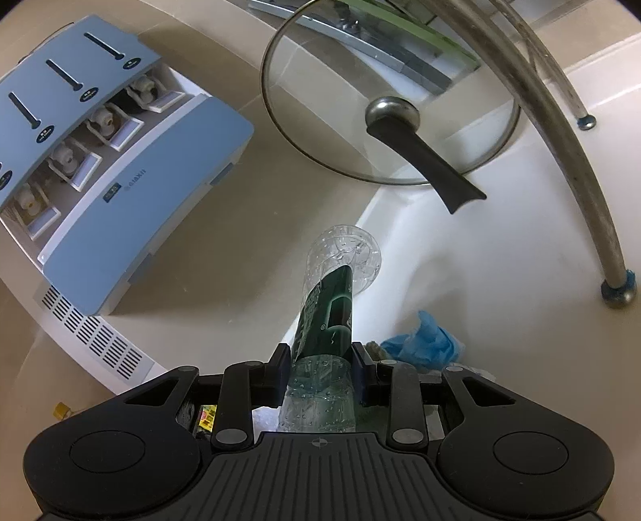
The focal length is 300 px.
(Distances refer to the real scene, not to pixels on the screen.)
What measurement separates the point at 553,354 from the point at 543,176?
0.204m

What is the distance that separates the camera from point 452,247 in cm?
32.5

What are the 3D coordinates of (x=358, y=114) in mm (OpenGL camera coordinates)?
(63, 242, -461)

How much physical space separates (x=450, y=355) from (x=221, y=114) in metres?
0.366

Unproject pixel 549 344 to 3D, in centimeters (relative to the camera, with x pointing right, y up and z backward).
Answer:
(15.0, -5.2, -15.0)

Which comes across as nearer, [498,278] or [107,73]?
[498,278]

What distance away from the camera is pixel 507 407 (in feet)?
0.195

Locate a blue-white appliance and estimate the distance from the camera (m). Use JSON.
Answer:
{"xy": [119, 160], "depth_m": 0.276}

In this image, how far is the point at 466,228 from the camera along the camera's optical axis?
32.5 cm

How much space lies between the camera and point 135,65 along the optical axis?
11.74 inches

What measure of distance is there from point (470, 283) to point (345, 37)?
15.17 inches

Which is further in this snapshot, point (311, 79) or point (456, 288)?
point (311, 79)

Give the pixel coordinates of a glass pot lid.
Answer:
(388, 100)

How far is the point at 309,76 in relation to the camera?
0.440m

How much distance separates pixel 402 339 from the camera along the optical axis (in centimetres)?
24.2

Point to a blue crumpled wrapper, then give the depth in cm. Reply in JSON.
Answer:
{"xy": [425, 337], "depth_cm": 21.0}

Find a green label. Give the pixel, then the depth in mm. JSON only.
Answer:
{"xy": [328, 313], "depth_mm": 141}

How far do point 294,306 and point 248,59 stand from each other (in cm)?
44.6

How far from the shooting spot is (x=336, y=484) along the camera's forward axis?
4.2 cm

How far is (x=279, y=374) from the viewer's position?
0.095m

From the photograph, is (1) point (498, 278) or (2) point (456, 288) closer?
(1) point (498, 278)
